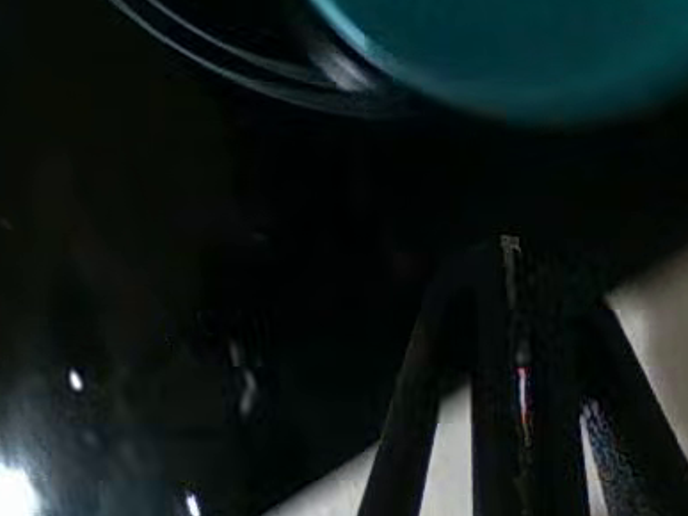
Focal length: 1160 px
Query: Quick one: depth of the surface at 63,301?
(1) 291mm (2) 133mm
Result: 1
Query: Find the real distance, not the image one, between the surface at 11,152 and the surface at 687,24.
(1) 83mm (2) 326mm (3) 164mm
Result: 3
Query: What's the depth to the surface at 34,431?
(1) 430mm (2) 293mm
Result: 2
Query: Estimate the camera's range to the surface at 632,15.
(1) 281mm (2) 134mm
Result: 1
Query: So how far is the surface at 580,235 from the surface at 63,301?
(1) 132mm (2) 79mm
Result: 1
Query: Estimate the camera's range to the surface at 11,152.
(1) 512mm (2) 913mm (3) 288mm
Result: 3
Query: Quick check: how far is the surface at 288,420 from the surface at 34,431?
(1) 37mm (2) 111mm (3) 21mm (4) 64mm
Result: 4
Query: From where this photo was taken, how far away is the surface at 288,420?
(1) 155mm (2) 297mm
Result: 2
